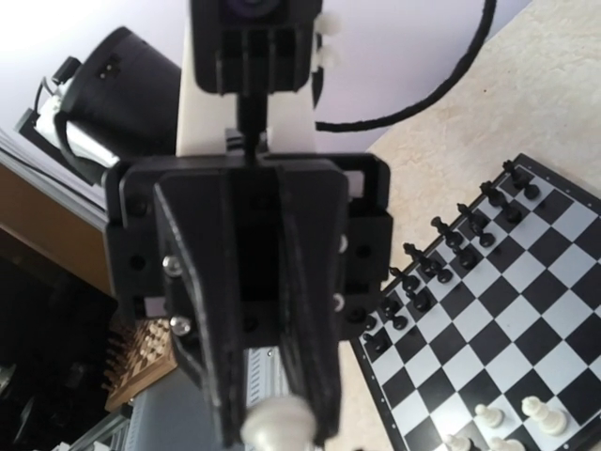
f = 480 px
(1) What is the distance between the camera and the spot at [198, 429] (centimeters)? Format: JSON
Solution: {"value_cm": 68.8}
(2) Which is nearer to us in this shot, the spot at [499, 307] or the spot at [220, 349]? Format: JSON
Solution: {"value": "spot at [220, 349]"}
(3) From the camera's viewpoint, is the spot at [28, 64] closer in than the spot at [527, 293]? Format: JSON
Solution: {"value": false}
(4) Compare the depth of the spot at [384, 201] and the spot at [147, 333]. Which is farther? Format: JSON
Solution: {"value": "spot at [147, 333]"}
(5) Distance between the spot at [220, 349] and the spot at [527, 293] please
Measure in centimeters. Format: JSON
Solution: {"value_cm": 35.8}
